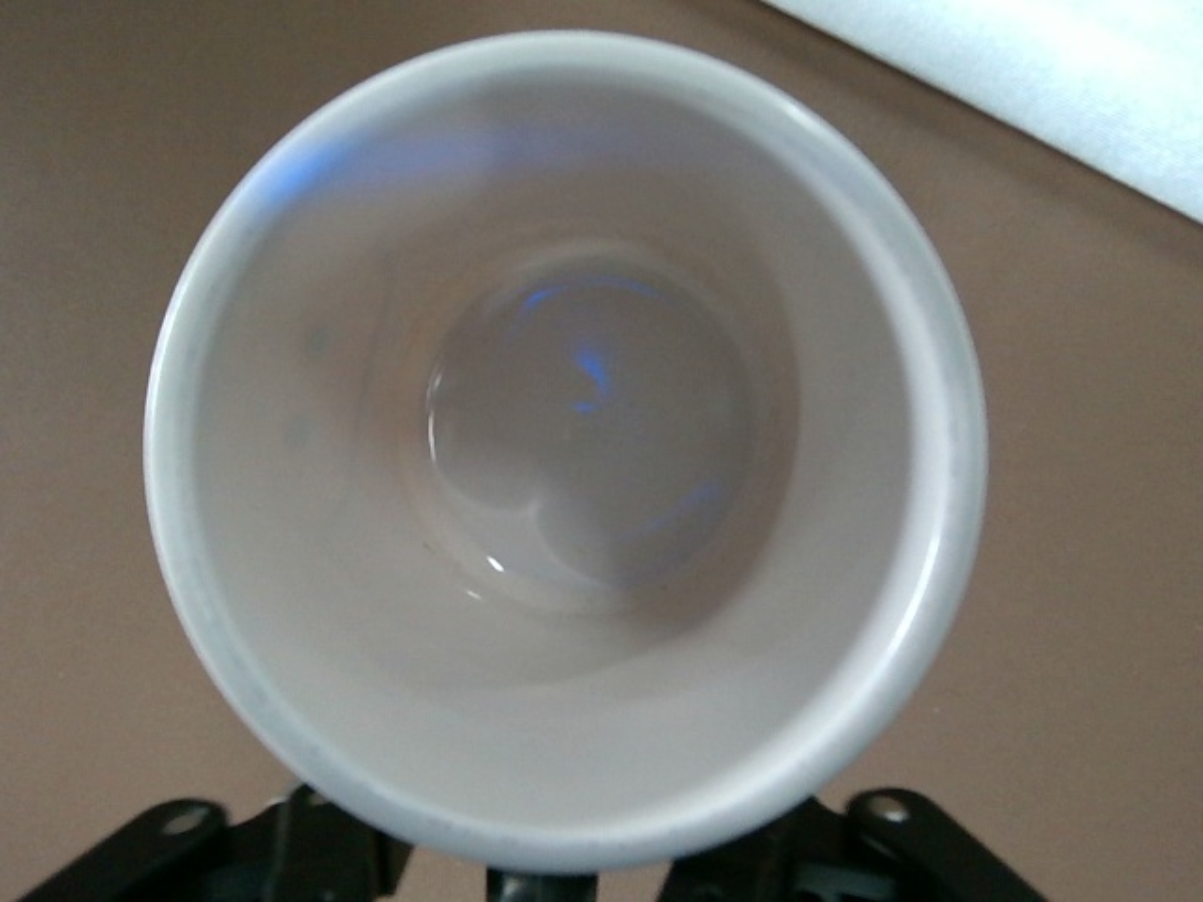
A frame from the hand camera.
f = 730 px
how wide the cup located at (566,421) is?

It's about 9.5 centimetres across.

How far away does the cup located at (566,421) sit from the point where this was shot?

Roughly 16.6 centimetres from the viewpoint.

